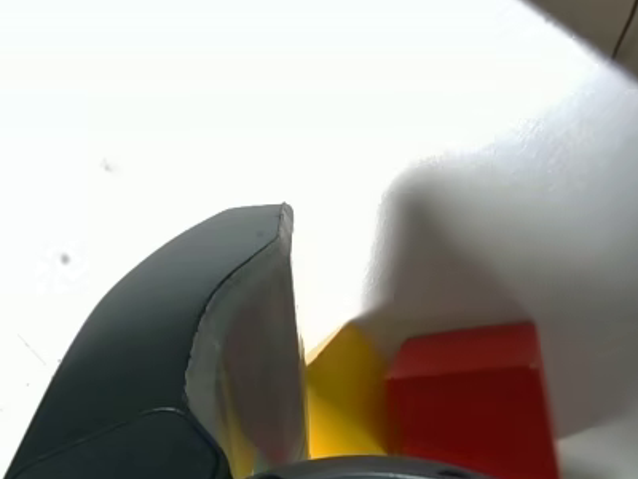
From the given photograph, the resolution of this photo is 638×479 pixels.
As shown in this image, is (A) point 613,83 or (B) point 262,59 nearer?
(A) point 613,83

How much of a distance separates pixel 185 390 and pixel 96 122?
17.6cm

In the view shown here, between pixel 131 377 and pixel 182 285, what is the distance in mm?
19

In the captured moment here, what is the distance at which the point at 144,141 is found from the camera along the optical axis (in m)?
0.221

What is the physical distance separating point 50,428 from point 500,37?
15.7 centimetres

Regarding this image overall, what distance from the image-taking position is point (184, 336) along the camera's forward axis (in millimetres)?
83

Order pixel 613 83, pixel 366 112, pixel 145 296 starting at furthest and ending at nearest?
pixel 366 112, pixel 613 83, pixel 145 296

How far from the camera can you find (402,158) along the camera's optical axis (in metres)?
0.194

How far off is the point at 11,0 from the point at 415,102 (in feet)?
0.508

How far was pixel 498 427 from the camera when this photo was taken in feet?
0.523

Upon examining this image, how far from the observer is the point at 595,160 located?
0.582ft

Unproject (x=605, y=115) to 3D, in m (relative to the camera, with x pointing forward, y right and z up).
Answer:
(0.175, 0.078, 0.034)

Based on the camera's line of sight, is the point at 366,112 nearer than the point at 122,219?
Yes

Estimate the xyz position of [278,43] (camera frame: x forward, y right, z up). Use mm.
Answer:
(200, -13, 62)

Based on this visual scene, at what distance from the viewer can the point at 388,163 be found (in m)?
0.195

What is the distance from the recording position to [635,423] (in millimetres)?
186

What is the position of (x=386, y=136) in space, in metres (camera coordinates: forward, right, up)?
(0.194, 0.020, 0.031)

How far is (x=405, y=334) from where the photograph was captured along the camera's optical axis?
0.203m

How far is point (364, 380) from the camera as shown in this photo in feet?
0.645

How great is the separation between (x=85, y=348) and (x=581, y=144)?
0.147 metres

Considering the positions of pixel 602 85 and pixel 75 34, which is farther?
pixel 75 34

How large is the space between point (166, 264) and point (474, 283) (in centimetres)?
12.0

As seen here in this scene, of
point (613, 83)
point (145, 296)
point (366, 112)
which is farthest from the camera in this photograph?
point (366, 112)
